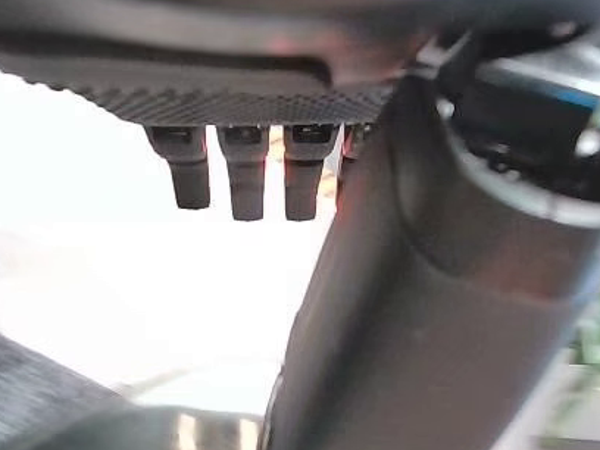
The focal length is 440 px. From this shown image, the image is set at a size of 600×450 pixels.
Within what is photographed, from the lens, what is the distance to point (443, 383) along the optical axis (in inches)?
2.31

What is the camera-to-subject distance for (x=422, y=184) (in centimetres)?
4.9

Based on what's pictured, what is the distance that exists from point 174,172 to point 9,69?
10.1 cm

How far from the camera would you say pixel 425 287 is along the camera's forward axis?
0.166 feet

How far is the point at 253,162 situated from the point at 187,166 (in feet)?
0.078

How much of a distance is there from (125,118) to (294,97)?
34 millimetres

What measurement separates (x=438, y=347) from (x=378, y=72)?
3.5 centimetres

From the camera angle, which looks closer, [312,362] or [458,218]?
[458,218]

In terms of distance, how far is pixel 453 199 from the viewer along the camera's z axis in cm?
4.7

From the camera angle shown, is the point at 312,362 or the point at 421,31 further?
the point at 312,362

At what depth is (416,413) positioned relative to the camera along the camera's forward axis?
2.51 inches

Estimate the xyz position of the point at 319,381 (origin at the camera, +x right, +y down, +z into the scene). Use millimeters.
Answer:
(3, 25, 71)

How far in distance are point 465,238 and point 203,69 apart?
0.125ft

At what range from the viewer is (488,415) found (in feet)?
0.205

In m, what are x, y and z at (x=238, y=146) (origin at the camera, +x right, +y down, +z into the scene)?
(-0.019, -0.025, 0.139)

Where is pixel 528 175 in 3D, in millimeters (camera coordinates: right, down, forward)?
(24, -5, 49)

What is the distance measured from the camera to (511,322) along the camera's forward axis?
4.9cm

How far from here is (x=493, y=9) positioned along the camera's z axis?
45mm

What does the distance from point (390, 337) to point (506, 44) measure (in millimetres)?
36

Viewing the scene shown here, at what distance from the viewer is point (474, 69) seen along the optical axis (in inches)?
1.84
